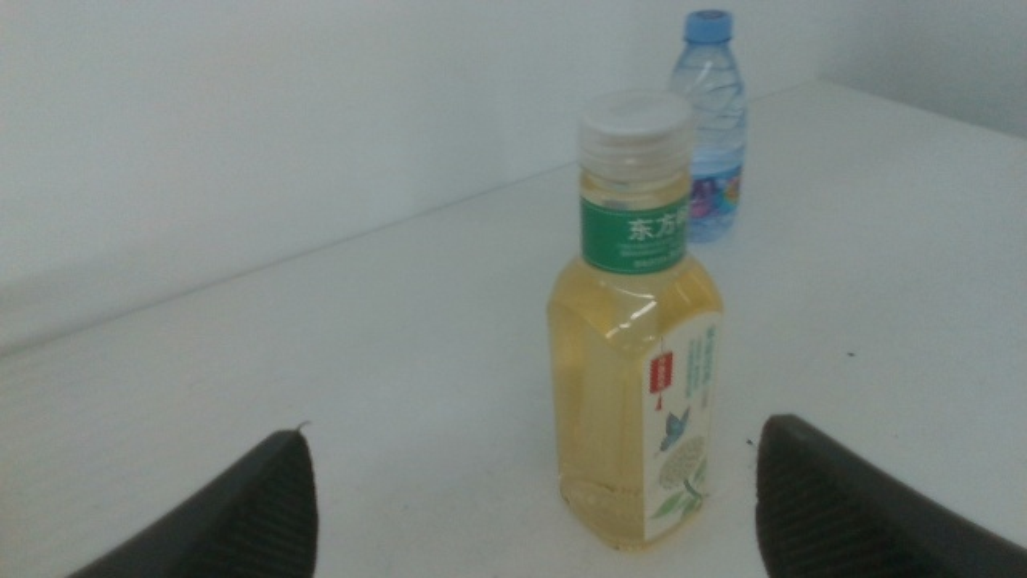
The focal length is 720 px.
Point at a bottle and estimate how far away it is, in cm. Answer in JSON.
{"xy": [636, 307], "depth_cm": 26.0}
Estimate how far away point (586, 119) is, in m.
0.240
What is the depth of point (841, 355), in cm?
44.0
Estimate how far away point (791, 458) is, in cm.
10.5
